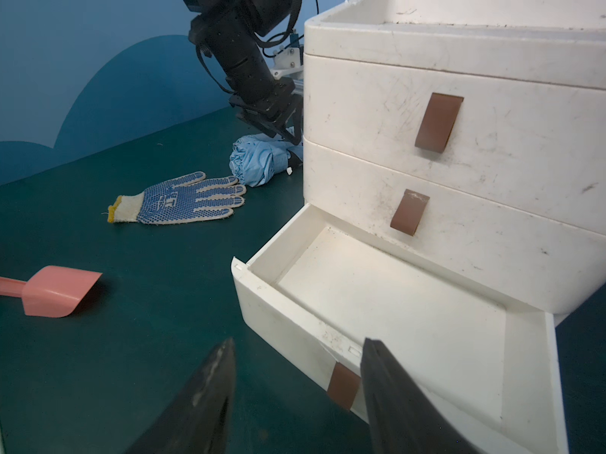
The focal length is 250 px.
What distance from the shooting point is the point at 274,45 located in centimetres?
34.2

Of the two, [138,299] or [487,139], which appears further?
[138,299]

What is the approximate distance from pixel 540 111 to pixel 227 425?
22.9 centimetres

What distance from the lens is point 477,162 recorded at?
195 millimetres

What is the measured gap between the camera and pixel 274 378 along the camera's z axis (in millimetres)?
252

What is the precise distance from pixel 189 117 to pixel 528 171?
2.712 feet

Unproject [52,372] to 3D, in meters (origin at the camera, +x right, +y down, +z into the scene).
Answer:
(-0.250, 0.135, 0.247)

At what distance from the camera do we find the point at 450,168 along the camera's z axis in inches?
8.18

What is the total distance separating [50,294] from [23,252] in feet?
0.509

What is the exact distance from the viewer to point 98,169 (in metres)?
0.539

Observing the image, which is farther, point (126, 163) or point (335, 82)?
point (126, 163)

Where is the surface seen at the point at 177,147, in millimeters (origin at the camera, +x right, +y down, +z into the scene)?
(-319, -189, 623)

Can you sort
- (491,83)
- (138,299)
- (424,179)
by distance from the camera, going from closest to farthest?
(491,83), (424,179), (138,299)

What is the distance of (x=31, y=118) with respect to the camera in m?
0.503

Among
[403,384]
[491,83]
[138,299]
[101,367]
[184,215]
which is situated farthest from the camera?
[184,215]

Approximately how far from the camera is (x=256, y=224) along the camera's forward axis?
0.414m

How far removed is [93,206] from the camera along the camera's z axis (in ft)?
1.444

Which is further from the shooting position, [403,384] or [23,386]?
[23,386]

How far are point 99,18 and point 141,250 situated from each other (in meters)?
0.527

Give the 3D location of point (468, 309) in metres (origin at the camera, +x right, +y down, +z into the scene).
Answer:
(0.191, 0.089, 0.309)

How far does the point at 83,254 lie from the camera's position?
35.9 centimetres

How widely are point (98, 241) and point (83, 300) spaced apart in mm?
106

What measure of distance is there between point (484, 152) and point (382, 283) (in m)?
0.185
